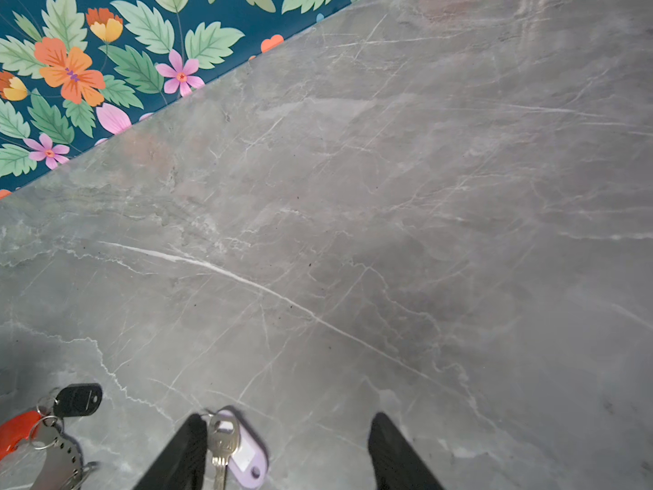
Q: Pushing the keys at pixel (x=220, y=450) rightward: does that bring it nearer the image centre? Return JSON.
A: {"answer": "yes"}
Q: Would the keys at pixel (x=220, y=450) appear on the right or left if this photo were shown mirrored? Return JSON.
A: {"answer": "right"}
